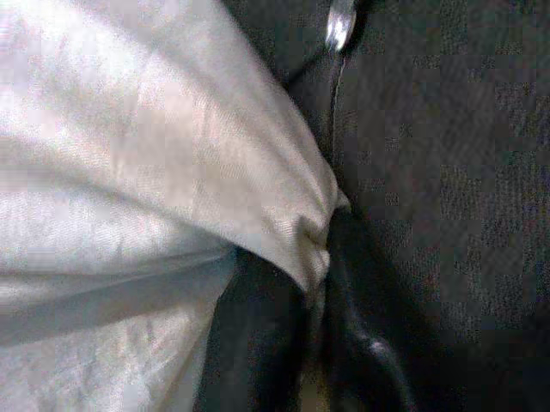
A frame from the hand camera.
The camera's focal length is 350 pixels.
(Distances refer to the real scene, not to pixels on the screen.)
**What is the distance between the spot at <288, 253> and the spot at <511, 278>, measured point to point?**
4.5 cm.

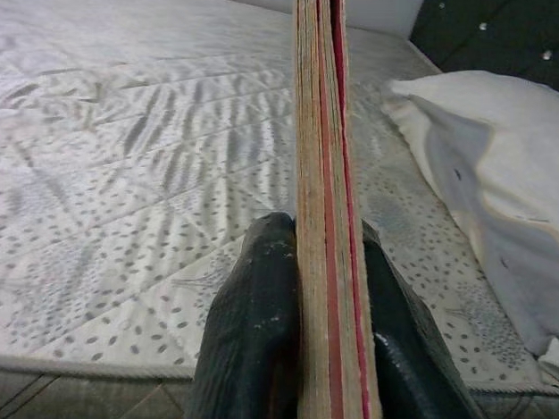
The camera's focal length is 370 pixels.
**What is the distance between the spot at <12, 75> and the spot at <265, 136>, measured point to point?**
42.7 cm.

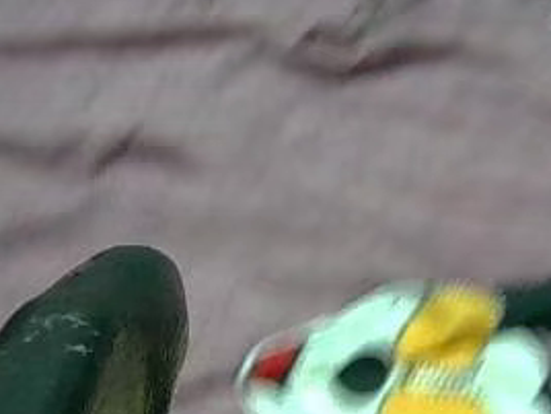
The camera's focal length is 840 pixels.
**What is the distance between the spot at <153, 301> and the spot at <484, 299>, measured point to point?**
21.2 cm.

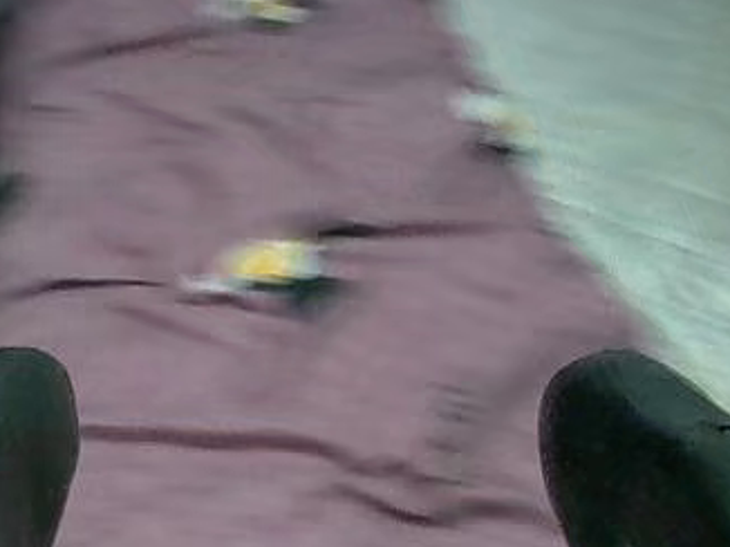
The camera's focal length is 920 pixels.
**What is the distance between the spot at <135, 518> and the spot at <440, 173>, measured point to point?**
42.8 cm.

